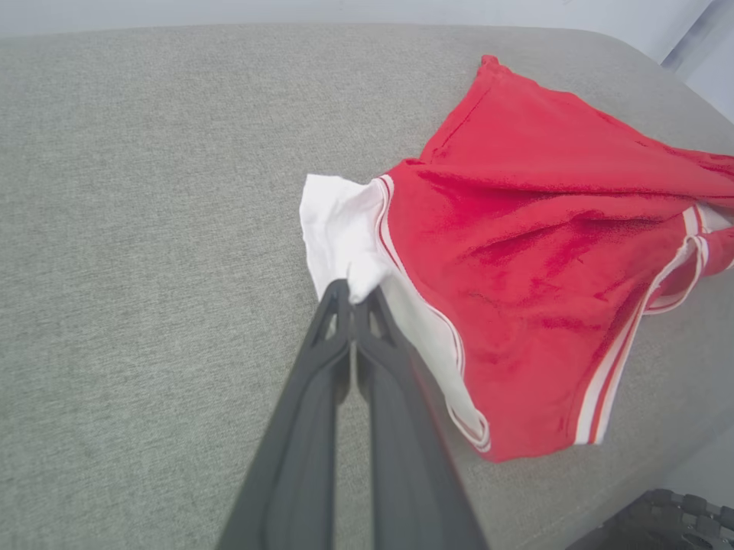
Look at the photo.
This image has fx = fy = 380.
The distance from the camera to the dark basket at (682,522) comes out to 37.2 centimetres.
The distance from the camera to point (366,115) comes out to 30.6 centimetres.
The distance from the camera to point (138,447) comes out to 16.9 centimetres.
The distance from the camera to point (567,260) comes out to 26.9 centimetres.
